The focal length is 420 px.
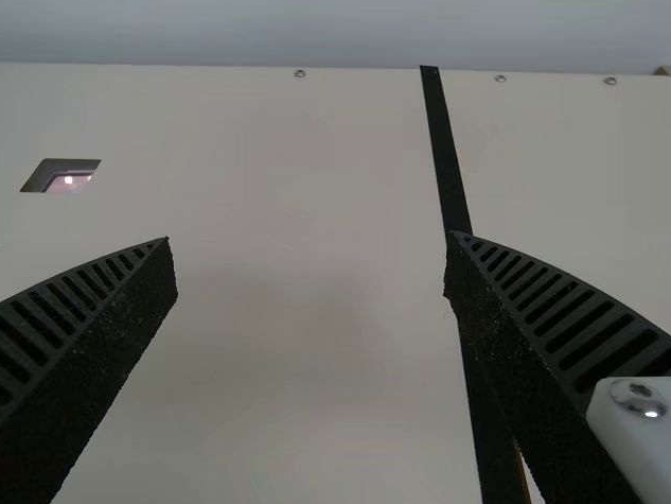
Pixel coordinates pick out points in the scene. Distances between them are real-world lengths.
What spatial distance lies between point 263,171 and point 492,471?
0.998 ft

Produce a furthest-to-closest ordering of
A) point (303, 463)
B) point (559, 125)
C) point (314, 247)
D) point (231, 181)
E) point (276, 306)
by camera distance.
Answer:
point (559, 125) > point (231, 181) > point (314, 247) > point (276, 306) > point (303, 463)

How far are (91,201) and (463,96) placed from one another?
0.404 meters

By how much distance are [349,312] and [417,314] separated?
5.0 centimetres

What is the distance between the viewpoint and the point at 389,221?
14.24 inches

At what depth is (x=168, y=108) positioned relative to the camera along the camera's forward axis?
1.510 ft

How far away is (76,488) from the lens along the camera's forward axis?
0.774 ft

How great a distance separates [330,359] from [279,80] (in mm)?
357

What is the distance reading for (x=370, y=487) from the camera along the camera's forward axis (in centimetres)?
23.3

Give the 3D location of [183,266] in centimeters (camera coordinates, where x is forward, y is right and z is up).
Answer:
(33.0, -12.0, -1.2)

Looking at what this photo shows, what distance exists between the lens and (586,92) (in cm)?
48.2

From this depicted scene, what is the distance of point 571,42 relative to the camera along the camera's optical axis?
519 millimetres

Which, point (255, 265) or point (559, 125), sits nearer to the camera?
point (255, 265)

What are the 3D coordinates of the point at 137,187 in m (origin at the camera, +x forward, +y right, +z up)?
(0.384, -0.184, 0.060)

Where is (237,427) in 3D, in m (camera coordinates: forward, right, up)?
(0.255, -0.060, -0.108)

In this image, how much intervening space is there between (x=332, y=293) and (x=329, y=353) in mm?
49

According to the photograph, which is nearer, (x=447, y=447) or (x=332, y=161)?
(x=447, y=447)

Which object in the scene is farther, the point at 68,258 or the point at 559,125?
the point at 559,125

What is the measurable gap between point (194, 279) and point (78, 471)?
0.140m

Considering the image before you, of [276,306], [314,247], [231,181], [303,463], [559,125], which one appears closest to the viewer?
[303,463]

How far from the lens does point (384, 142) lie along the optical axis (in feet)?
1.405

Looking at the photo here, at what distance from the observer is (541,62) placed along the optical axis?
53.6cm

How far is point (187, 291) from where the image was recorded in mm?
317
